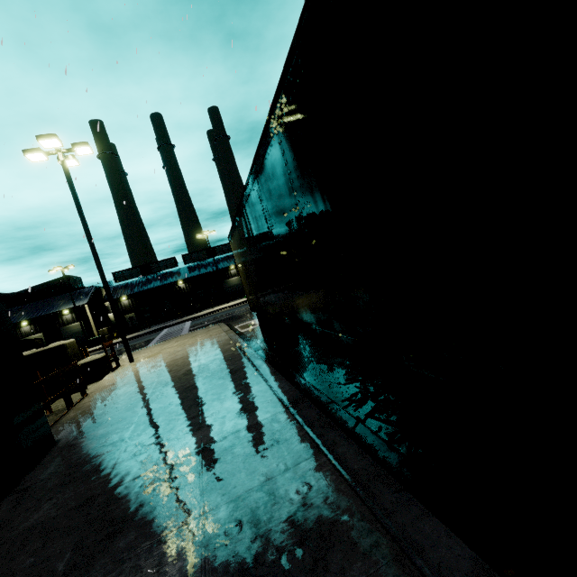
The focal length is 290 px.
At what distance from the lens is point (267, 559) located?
2.07 meters

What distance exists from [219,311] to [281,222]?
3036 cm

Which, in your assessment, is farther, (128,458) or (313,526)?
(128,458)

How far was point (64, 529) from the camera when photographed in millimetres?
3061

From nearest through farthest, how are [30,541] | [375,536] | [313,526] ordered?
1. [375,536]
2. [313,526]
3. [30,541]

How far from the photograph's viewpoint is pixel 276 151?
3.57 meters

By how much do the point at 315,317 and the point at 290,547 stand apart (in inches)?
97.8

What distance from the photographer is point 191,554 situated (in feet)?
7.52

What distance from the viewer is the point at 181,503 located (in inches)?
115

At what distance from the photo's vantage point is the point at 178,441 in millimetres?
4250

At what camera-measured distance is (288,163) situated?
3.34m

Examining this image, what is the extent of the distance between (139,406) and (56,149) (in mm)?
12210

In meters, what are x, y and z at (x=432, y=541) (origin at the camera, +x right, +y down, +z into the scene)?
(0.91, 1.61, 1.83)

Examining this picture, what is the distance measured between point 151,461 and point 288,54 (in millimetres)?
5000

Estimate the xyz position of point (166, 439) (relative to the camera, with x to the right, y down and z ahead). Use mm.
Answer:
(-1877, 2321, 4434)

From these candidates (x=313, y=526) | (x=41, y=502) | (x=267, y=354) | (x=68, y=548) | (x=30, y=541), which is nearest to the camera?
(x=313, y=526)

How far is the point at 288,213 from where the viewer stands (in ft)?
12.6

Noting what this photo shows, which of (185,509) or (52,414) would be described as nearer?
(185,509)

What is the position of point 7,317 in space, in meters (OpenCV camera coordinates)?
(-5.40, 0.56, 5.55)

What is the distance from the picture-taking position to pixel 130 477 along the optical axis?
3.68 m

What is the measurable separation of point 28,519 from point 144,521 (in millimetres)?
1866

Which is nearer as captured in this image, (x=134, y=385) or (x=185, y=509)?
(x=185, y=509)

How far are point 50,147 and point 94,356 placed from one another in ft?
29.2
